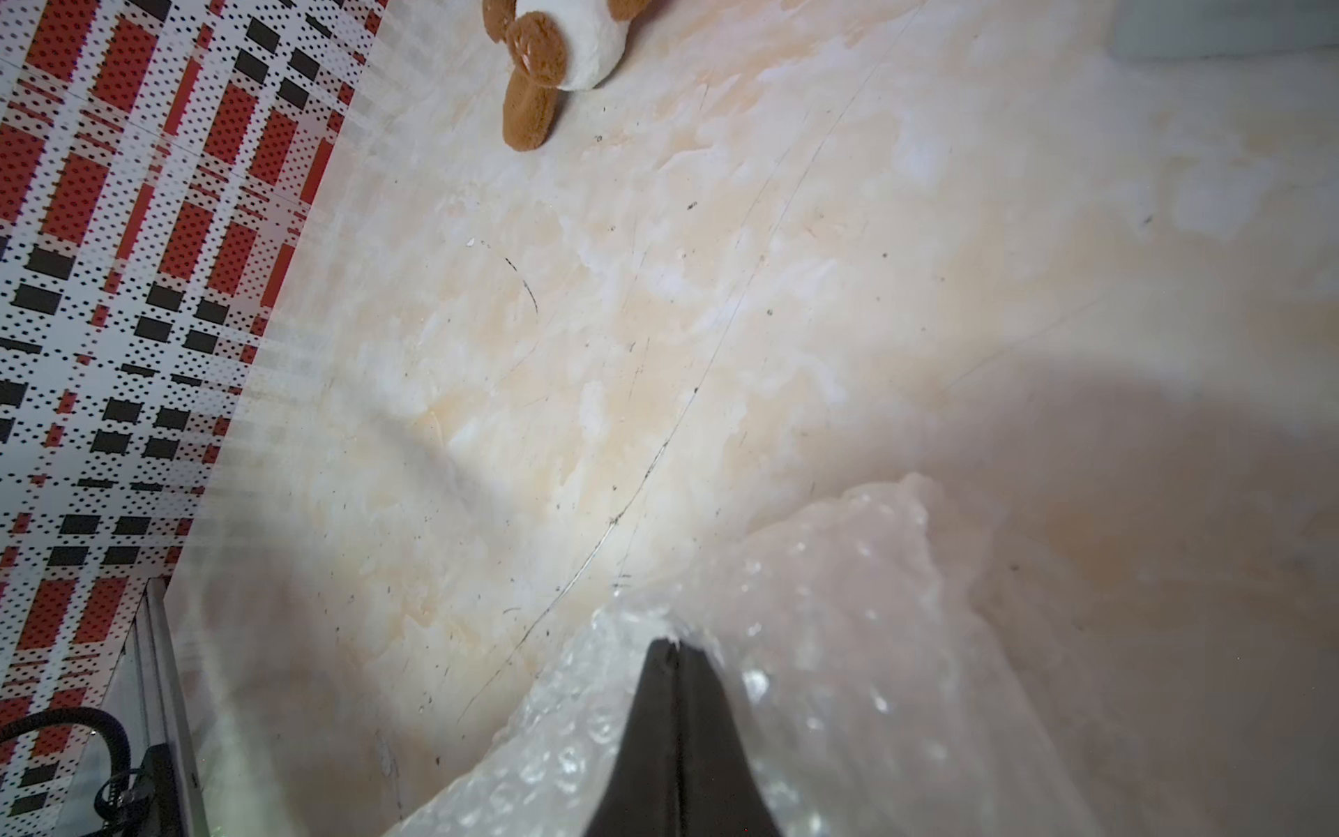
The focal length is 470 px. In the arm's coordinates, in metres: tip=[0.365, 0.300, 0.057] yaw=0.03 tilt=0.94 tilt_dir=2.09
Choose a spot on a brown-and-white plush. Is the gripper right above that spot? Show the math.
Brown-and-white plush: pixel (558, 51)
Going straight down, the gripper lands at: (763, 655)
Gap right in the image ≈ -0.066 m
Gap up in the image ≈ 0.224 m
Image right, in the arm's axes = (cos(yaw), sin(yaw)) = (cos(0.03), sin(0.03)) = (1.000, 0.030)
Image up, in the arm's axes = (-sin(yaw), cos(yaw)) = (-0.030, 1.000)
Move = gap right × image right + gap up × image up = -0.066 × (1.000, 0.030) + 0.224 × (-0.030, 1.000) = (-0.073, 0.222) m
Goal = tip + move = (0.365, 0.300) + (-0.073, 0.222) = (0.292, 0.522) m
Length of the move = √((-0.073)² + 0.222²) = 0.234 m
Lined up (within 0.02 m)? 0.234 ≥ 0.02, so no
